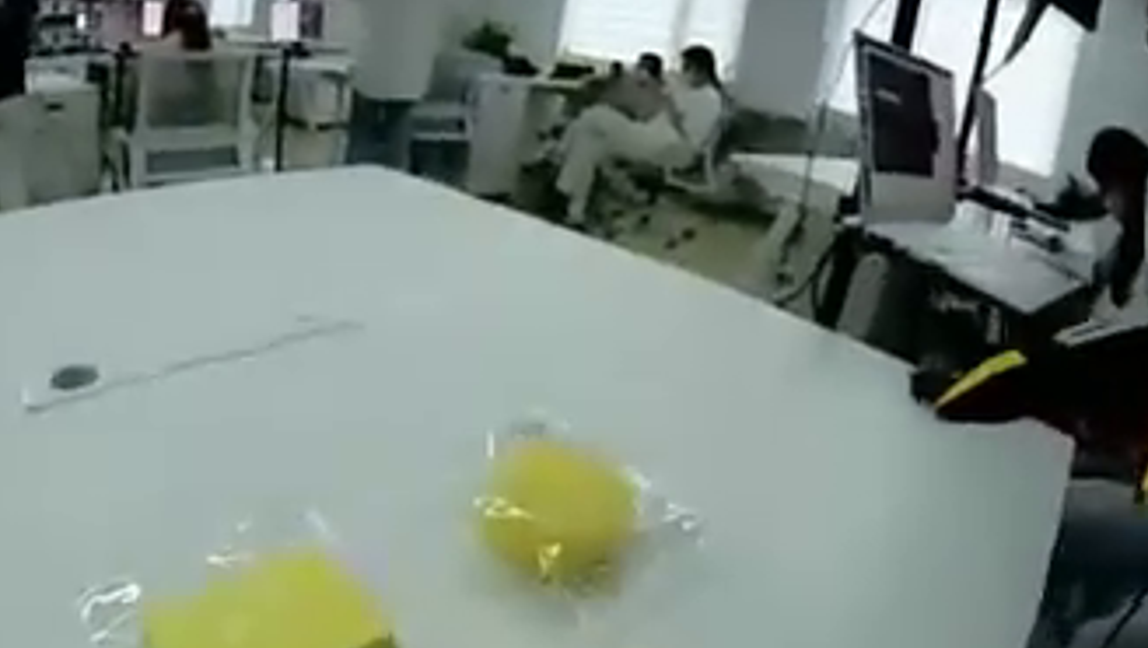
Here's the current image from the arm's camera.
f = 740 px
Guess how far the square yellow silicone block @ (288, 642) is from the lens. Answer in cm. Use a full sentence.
The square yellow silicone block @ (288, 642) has a depth from the camera of 25.7 centimeters.
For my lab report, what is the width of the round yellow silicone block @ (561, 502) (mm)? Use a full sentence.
The real-world width of the round yellow silicone block @ (561, 502) is close to 79 millimeters.
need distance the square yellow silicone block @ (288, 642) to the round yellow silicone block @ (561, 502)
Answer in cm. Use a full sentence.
As the crow flies, the square yellow silicone block @ (288, 642) to the round yellow silicone block @ (561, 502) is 16.3 centimeters.
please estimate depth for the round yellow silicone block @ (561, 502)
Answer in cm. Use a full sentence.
From the lens, the round yellow silicone block @ (561, 502) is about 37.8 centimeters away.
